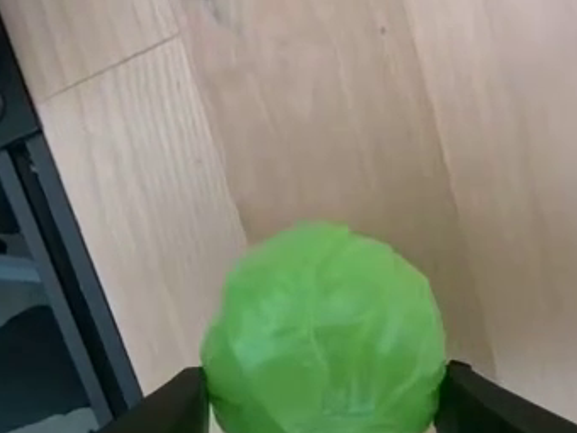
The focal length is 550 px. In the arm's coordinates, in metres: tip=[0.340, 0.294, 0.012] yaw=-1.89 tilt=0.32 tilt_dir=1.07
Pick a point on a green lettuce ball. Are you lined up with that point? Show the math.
Green lettuce ball: at (321, 360)
Going straight down, the gripper lands at: (320, 388)
Gap right in the image ≈ 0.003 m
Gap up in the image ≈ 0.013 m
Image right, in the arm's axes = (cos(yaw), sin(yaw)) = (cos(-1.89), sin(-1.89)) = (-0.314, -0.949)
Image up, in the arm's axes = (-sin(yaw), cos(yaw)) = (0.949, -0.314)
Move = gap right · image right + gap up · image up = 0.003 · (-0.314, -0.949) + 0.013 · (0.949, -0.314) = (0.011, -0.007) m
Goal = tip + move = (0.340, 0.294) + (0.011, -0.007) = (0.351, 0.287) m
Length of the move = √(0.011² + (-0.007)²) = 0.013 m
Lined up (within 0.02 m)? 0.013 < 0.02, so yes
